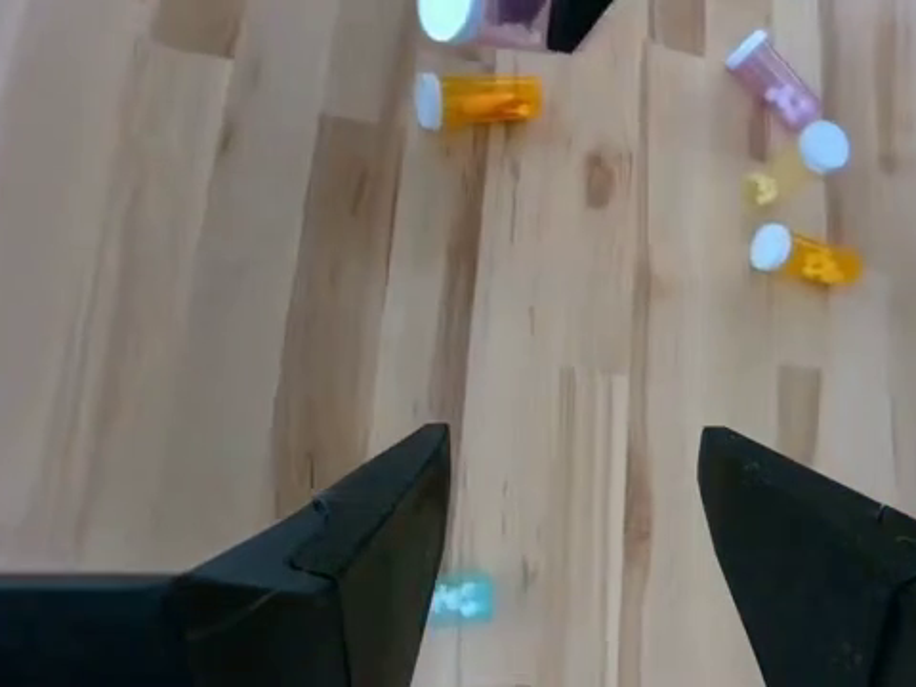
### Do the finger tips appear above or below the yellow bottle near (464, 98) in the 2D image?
The finger tips appear below the yellow bottle near (464, 98) in the 2D image.

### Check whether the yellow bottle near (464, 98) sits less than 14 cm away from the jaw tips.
No

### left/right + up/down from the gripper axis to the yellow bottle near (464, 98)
In the gripper frame, pointing the fingers straight at the yellow bottle near (464, 98) calls for a shift of 1.8 in to the left and 2.7 in up.

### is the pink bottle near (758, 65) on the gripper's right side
Yes

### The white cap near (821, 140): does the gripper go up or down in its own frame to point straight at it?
To aim directly at the white cap near (821, 140), the end effector must shift, in its own frame, up.

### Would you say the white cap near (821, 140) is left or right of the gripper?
To grasp the white cap near (821, 140), the jaws have to slide right.

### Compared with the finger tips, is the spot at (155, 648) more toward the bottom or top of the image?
The spot at (155, 648) is closer to the bottom edge than the finger tips.

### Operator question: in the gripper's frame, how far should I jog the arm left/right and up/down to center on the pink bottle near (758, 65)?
To center the pink bottle near (758, 65) on the tool axis, the gripper moves 5.1 in to the right and 3.6 in up.

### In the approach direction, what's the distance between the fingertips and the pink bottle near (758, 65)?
The fingertips would draw even with the pink bottle near (758, 65) after a forward move of 12.8 in.

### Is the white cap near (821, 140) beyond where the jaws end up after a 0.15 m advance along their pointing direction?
Yes

